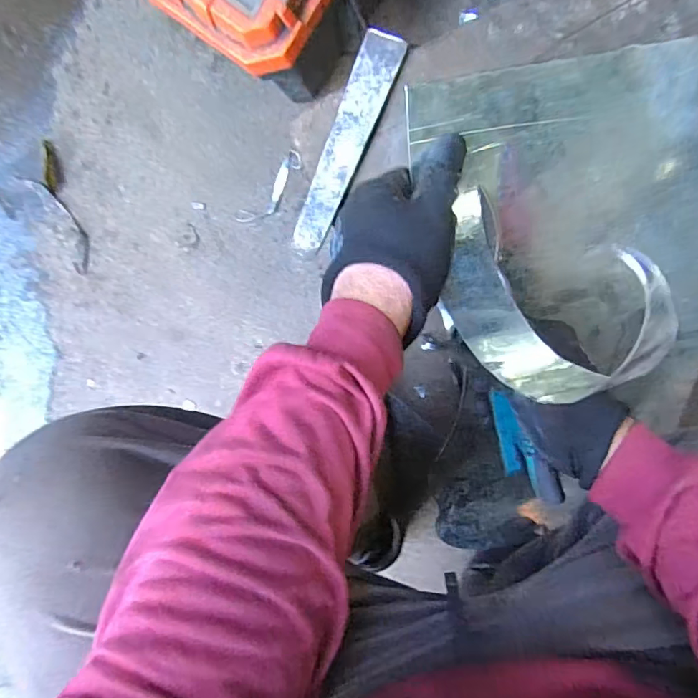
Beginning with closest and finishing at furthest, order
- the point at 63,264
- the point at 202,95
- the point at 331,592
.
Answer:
1. the point at 331,592
2. the point at 202,95
3. the point at 63,264

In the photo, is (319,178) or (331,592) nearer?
(331,592)

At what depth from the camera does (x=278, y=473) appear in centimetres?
25.3

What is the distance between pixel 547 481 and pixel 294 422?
8.54 inches

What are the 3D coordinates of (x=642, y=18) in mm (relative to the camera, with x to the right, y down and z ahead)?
(209, -236, 344)

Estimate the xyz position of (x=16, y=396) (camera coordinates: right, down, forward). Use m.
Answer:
(-0.543, 0.077, 0.815)

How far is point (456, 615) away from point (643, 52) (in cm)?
40.6

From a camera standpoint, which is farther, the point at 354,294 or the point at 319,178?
the point at 319,178

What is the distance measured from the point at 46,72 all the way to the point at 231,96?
0.295 meters

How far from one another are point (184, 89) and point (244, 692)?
0.735 meters

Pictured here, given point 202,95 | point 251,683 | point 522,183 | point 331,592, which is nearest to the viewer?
point 251,683

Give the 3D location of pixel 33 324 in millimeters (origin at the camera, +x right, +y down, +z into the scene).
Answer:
(-506, -40, 799)

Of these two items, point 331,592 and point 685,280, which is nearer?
point 331,592

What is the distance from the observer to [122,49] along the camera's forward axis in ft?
2.337

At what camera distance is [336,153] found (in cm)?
38.8

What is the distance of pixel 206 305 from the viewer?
2.446ft

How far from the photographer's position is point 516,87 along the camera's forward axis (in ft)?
1.048

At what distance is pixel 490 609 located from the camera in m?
0.377

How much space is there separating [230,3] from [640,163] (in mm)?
408

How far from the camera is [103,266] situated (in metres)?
0.767

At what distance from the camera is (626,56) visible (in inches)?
12.43

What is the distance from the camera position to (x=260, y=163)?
2.286ft

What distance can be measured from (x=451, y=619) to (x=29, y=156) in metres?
0.843
